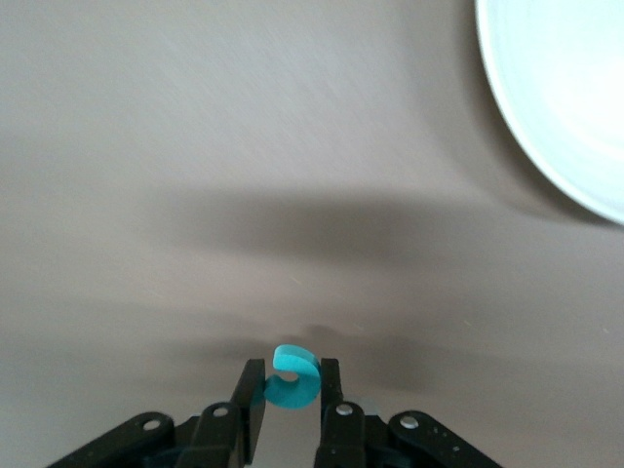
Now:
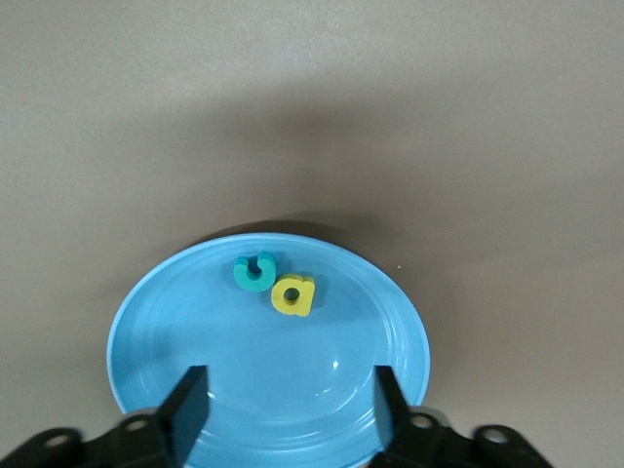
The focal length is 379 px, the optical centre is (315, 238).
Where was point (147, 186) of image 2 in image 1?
out of view
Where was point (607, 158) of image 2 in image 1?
[112, 151]
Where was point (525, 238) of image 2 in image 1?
[13, 218]
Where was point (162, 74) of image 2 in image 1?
out of view
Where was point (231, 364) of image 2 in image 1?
out of view
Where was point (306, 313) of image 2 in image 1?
out of view
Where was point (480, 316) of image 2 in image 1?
out of view
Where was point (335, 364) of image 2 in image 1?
out of view
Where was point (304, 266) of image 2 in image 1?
out of view
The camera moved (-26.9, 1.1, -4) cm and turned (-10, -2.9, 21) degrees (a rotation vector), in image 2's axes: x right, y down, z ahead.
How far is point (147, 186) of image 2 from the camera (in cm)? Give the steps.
Match in image 1: out of view, so can't triangulate
Depth by eye ≈ 21.0 cm
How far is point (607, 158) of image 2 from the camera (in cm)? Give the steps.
Match in image 1: (112, 151)
Lens distortion: small
With the camera's turn undone = (112, 151) rotated by (10, 2.9, -21) degrees = (99, 161)
Parallax in x = 99 − 607 = -508 px
Pixels from centre = 99 − 315 = -216 px
Depth = (focal length × move right − pixels from centre × move ahead) ÷ parallax = (379 × (-26.9) − (-216) × (-4)) ÷ (-508) = (-10195.1 − 864) ÷ (-508) = -11059.1 ÷ (-508) = 21.8 cm
